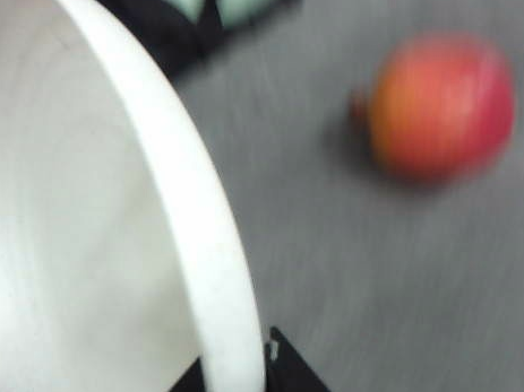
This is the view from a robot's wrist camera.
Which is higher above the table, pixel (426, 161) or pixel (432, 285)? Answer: pixel (426, 161)
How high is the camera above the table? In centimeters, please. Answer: 26.5
